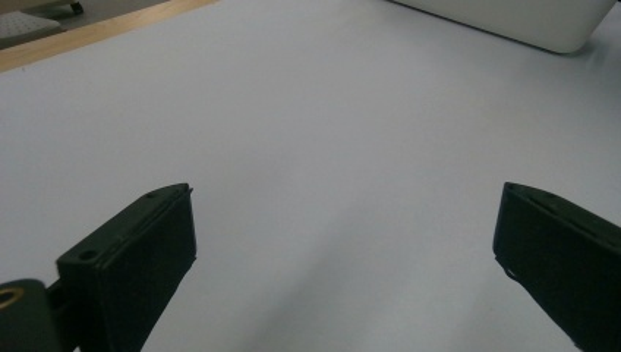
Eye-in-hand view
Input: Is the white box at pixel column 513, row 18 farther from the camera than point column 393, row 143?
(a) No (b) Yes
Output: (b)
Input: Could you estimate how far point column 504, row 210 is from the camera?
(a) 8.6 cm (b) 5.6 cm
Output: (a)
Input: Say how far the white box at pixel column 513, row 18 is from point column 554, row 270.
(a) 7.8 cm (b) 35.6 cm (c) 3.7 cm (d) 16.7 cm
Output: (b)
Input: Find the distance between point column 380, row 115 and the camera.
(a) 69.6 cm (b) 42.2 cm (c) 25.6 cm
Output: (c)
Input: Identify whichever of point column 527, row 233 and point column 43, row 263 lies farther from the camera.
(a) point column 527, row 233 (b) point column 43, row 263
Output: (b)
